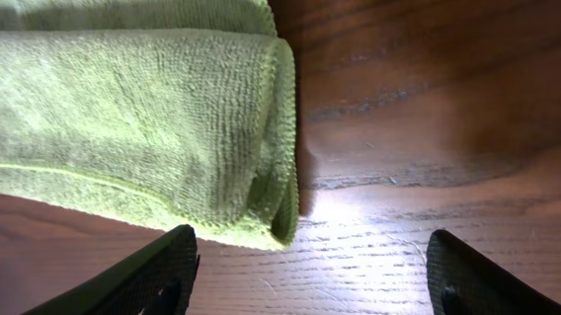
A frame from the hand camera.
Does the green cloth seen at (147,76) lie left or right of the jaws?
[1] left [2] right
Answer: [1]
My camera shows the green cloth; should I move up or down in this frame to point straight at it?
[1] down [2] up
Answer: [2]
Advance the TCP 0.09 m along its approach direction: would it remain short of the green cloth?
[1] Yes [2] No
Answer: [2]
